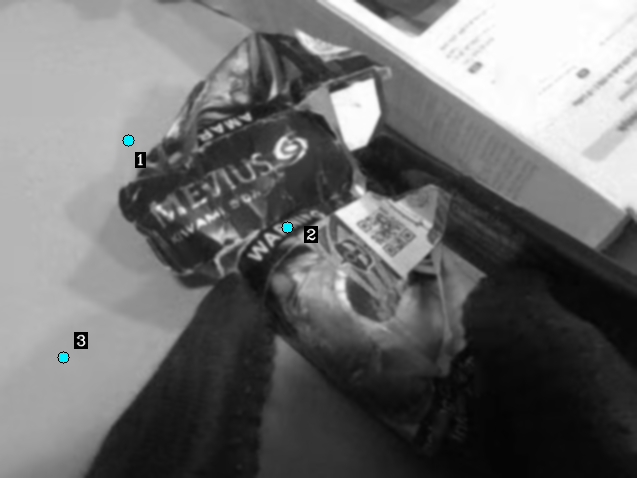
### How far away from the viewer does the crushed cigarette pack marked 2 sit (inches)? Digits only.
4.1

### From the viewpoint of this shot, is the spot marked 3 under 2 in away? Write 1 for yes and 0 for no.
0

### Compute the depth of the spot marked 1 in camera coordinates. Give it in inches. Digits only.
5.5

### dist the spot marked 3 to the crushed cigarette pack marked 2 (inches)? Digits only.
1.9

